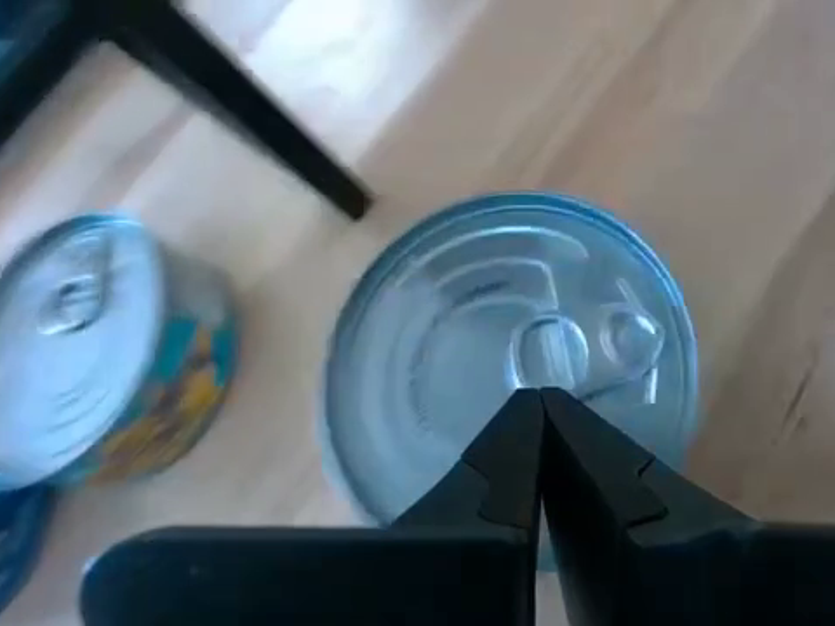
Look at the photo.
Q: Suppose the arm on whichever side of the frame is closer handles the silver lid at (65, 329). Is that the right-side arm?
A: no
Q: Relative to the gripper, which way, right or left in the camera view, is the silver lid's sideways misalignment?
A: left
